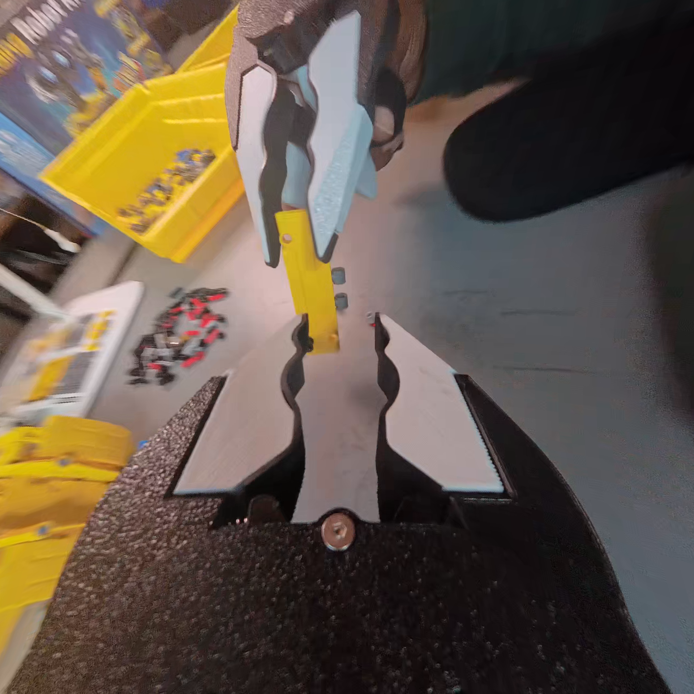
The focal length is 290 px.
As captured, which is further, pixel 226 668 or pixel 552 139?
pixel 552 139

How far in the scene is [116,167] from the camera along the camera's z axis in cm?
47.7

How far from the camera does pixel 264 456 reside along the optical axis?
6.9 cm

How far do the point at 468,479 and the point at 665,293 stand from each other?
18.2 cm

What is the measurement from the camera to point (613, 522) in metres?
0.129

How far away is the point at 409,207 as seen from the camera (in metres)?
0.259

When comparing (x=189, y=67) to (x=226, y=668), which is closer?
(x=226, y=668)

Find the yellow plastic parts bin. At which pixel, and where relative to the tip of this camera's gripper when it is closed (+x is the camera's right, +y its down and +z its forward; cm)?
(150,157), offset (-34.0, -31.3, 35.2)

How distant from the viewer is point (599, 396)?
15.0 centimetres

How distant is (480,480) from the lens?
64 mm

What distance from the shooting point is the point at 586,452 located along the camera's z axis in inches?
5.61

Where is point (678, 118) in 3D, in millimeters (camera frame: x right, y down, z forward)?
(198, -136, 173)

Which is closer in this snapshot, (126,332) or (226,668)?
(226,668)

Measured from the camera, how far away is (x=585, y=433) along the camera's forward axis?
5.73 inches

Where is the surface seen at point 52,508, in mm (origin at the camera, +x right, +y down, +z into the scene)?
(-163, 89, 162)

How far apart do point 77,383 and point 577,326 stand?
456mm

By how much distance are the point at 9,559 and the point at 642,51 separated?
472 millimetres

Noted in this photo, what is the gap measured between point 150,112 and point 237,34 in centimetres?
47.0
